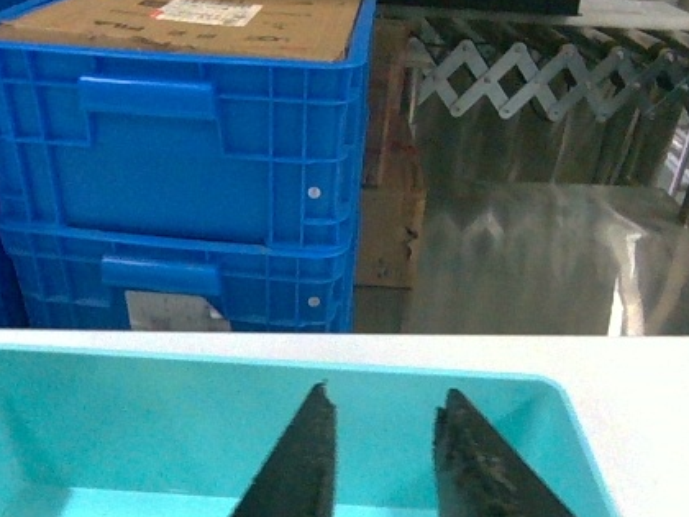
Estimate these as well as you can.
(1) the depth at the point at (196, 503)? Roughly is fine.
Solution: 15 inches
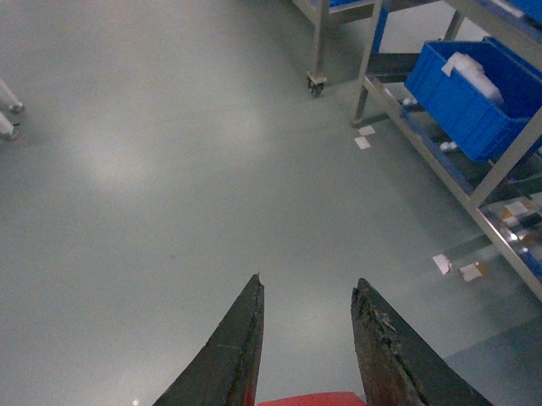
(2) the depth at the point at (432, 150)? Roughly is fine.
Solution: 41 inches
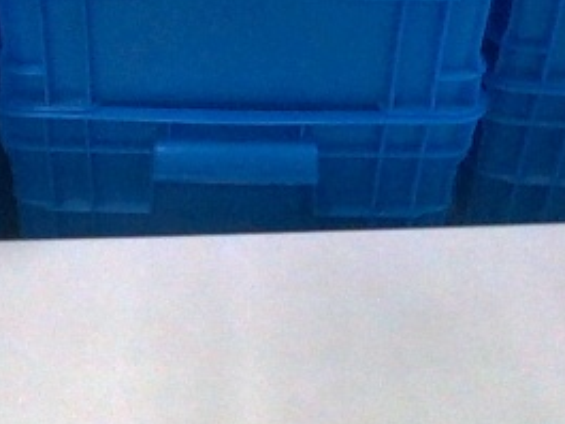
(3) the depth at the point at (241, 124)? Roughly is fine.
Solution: 21 inches
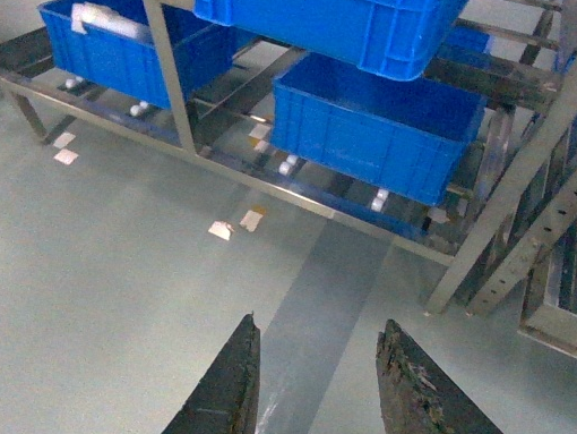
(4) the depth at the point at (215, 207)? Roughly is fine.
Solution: 51 inches
